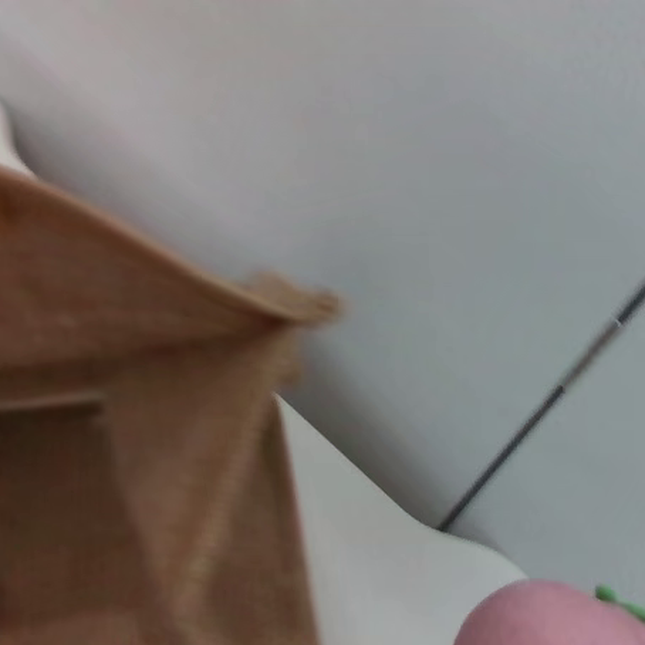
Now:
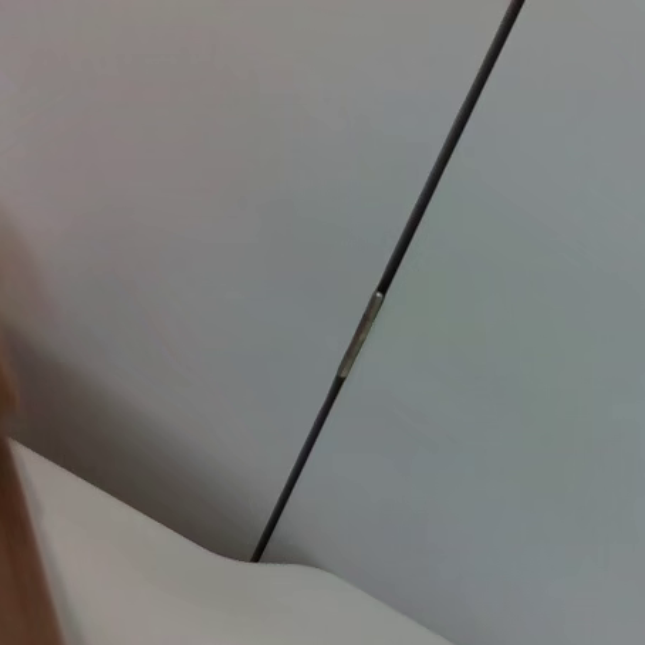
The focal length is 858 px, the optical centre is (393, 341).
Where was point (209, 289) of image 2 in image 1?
[458, 275]
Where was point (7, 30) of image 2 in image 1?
[335, 21]
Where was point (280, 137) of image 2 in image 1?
[560, 156]
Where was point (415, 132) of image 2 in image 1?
out of view
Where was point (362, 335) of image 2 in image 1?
[593, 346]
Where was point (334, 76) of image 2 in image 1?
[627, 112]
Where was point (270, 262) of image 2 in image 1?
[521, 264]
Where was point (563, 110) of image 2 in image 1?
out of view
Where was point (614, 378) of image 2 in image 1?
out of view
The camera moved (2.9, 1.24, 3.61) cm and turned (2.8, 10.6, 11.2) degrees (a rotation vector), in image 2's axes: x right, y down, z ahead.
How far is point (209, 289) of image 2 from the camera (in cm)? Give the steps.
Same point in image 1: (458, 275)
Lens distortion: small
With the camera's turn undone = (458, 275) rotated by (-2.8, -10.6, -11.2) degrees = (290, 321)
Parallax in x = 290 - 209 = 81 px
Pixels from centre = 290 - 393 = -103 px
Depth = (focal length * move right - pixels from centre * move ahead) / parallax = (858 * 2.9 - (-103) * 3.61) / 81 = (2488.2 - (-371.83)) / 81 = 2860.03 / 81 = 35.3 cm
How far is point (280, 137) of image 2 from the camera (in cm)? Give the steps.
Same point in image 1: (560, 156)
Lens distortion: small
With the camera's turn undone = (560, 156) rotated by (-2.8, -10.6, -11.2) degrees = (365, 189)
Parallax in x = 365 - 280 = 85 px
Pixels from centre = 365 - 393 = -28 px
Depth = (focal length * move right - pixels from centre * move ahead) / parallax = (858 * 2.9 - (-28) * 3.61) / 85 = (2488.2 - (-101.08)) / 85 = 2589.28 / 85 = 30.5 cm
